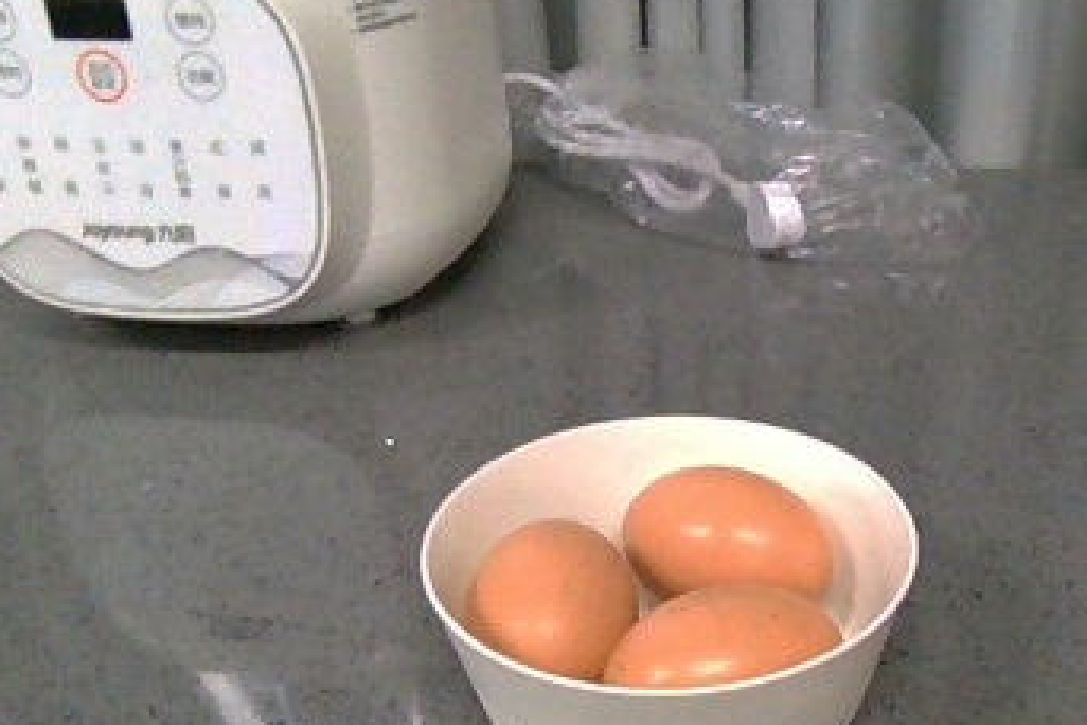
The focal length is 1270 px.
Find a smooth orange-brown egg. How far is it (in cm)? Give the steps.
Pixel: (700, 526)
Edges: (624, 531), (824, 531)
Size in pixels = 824 − 624 = 200 px
Real size ≈ 5.3 cm
Distance = focal length × real size ÷ size in pixels = 1270 × 5.3 ÷ 200 = 33.7 cm
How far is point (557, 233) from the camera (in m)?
0.64
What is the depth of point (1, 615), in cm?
35.9
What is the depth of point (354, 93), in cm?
46.1
